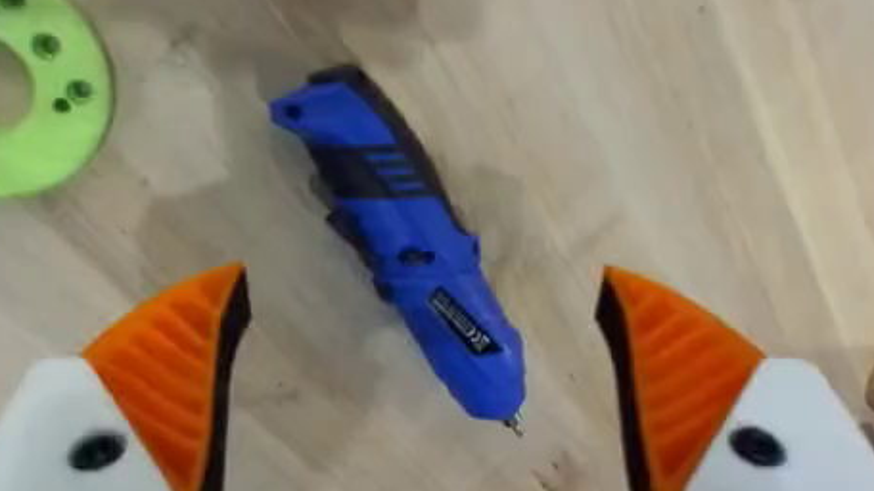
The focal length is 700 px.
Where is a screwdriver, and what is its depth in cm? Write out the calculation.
Position in the image: (405, 275)
Edges: (372, 279), (461, 226)
Size in pixels = sqrt((461 - 372)^2 + (279 - 226)^2) = 104 px
Actual size ≈ 4.8 cm
Distance = focal length * actual size / size in pixels = 700 * 4.8 / 104 = 32.3 cm
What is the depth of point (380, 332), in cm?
37.4
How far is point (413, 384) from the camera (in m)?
0.39
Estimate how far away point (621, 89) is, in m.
0.37
